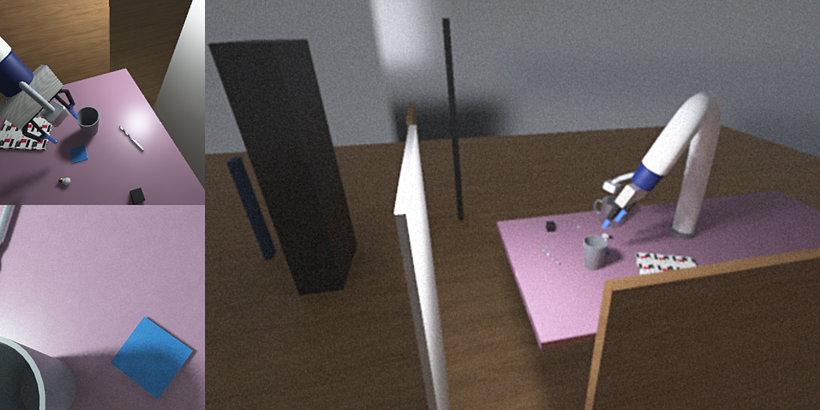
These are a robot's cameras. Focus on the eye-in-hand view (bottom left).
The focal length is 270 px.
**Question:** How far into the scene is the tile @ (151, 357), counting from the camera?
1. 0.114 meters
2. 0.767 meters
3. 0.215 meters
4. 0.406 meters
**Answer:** 3

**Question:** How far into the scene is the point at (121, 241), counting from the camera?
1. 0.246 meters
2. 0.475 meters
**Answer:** 1

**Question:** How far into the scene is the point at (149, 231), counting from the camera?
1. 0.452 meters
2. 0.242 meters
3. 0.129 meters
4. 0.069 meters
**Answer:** 2

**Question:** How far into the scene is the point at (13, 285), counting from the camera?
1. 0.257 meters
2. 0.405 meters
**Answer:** 1

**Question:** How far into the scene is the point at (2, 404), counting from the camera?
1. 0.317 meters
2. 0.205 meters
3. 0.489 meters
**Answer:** 2

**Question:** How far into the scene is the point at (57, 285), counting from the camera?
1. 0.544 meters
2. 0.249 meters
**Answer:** 2

